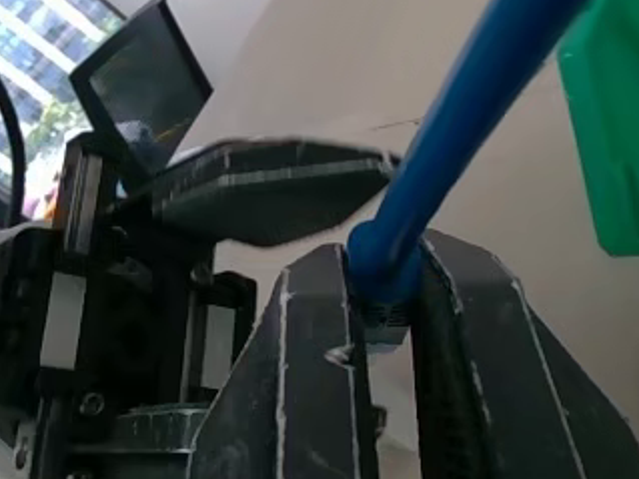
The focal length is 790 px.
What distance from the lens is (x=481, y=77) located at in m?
0.061

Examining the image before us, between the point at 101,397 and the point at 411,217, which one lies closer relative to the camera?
the point at 411,217

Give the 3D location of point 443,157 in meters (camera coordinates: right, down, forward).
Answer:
(0.011, -0.007, 0.068)

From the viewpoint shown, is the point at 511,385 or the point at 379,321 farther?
the point at 379,321

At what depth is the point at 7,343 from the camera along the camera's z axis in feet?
0.537

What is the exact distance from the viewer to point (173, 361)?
17.8 centimetres

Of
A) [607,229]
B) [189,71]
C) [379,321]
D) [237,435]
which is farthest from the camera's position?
[189,71]

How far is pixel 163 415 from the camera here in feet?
0.519

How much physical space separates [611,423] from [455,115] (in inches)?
1.12

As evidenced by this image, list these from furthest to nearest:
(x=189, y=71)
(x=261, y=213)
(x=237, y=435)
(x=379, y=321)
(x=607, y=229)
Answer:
(x=189, y=71) > (x=607, y=229) > (x=261, y=213) > (x=379, y=321) > (x=237, y=435)

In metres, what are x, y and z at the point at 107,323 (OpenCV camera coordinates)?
(-0.045, 0.018, 0.170)

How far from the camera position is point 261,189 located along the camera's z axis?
14.9cm

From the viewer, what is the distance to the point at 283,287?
3.25 inches

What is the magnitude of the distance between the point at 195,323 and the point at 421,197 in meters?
0.119

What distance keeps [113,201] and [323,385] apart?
0.383 ft

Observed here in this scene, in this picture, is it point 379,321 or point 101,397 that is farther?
point 101,397

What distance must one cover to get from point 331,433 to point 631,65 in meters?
0.185

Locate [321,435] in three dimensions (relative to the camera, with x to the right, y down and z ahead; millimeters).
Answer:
(0, 15, 64)

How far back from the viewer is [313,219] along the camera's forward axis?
0.516ft

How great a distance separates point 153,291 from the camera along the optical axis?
0.587ft

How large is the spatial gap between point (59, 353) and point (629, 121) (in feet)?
0.516

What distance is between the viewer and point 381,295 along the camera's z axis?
8.7 centimetres
